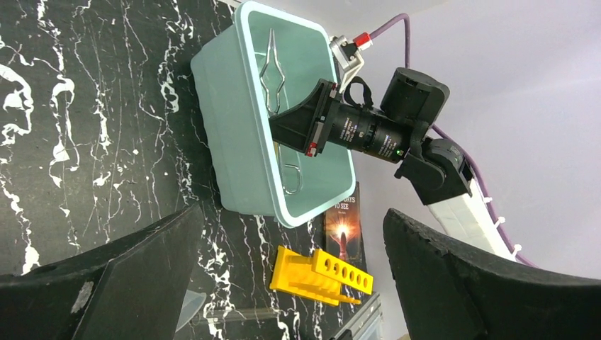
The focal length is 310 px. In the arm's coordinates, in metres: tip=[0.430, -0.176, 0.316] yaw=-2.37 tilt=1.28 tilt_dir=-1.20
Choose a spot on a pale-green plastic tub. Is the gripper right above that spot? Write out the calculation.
Pale-green plastic tub: at (228, 61)
Going straight down, the gripper lands at: (69, 222)
Error right in the picture: about 0.116 m
Error up in the picture: about 0.208 m
Picture right, in the arm's axes = (cos(yaw), sin(yaw)) = (cos(-2.37), sin(-2.37)) = (-0.717, -0.697)
Picture up, in the arm's axes = (-sin(yaw), cos(yaw)) = (0.697, -0.717)
Move = error right * picture right + error up * picture up = 0.116 * (-0.717, -0.697) + 0.208 * (0.697, -0.717) = (0.062, -0.230) m
Target = tip + move = (0.430, -0.176) + (0.062, -0.230) = (0.492, -0.406) m
Length of the move = sqrt(0.062^2 + (-0.230)^2) = 0.238 m
Lined up (within 0.02 m)? 0.238 >= 0.02, so no
